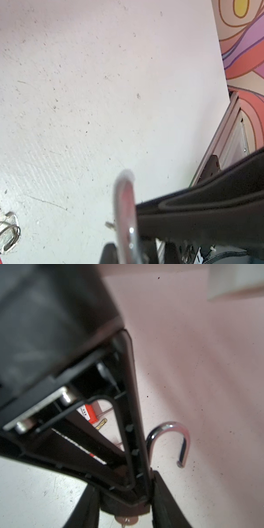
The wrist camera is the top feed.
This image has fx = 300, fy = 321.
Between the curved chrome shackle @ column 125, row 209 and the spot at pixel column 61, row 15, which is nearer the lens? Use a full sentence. Of the spot at pixel column 61, row 15 and the curved chrome shackle @ column 125, row 209, the lower depth value goes to the curved chrome shackle @ column 125, row 209.
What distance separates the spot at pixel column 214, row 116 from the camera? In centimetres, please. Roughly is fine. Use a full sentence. In camera coordinates, the spot at pixel column 214, row 116 has a depth of 59 cm.
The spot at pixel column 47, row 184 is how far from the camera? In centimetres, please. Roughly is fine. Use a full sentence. The z-distance from the camera to the spot at pixel column 47, row 184 is 26 cm.
